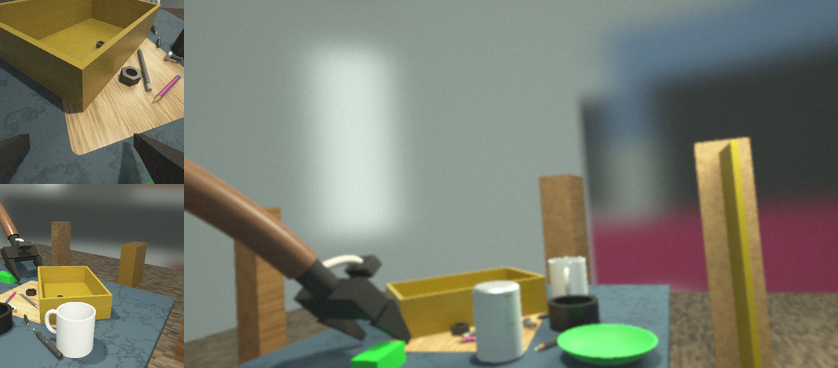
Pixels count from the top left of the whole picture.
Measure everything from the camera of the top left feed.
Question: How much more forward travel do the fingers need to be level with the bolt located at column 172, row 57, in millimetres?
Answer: Something like 131 millimetres.

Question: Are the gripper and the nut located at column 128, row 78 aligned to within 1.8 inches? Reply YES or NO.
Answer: NO.

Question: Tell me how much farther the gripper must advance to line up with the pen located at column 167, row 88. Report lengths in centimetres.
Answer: About 6.8 centimetres, forward only.

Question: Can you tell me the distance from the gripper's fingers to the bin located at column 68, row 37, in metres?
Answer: It measures 0.253 metres.

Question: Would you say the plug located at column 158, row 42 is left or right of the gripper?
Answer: Pretty sure it's right.

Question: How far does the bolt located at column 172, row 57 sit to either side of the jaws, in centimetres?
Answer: 18.8 centimetres right, more or less.

